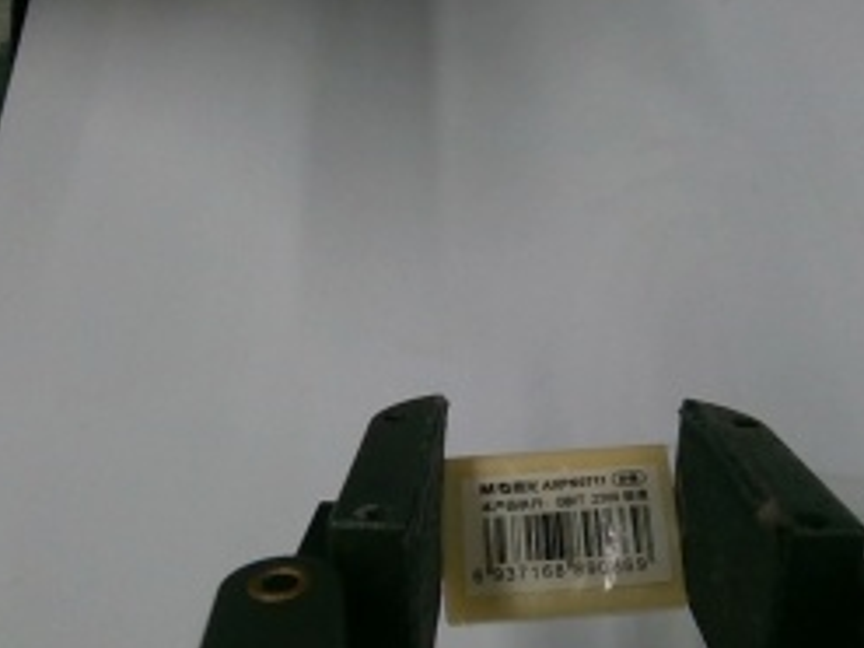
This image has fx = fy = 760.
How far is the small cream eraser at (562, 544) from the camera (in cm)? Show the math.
Real span ≈ 1.9 cm
Edge pixels: (556, 453), (567, 614)
Span in pixels = √((567 - 556)² + (614 - 453)²) = 161 px
Distance = focal length · real span / span in pixels = 760 · 1.9 / 161 = 9.0 cm
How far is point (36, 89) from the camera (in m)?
0.242
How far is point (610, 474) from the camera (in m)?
0.092
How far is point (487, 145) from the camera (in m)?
0.226
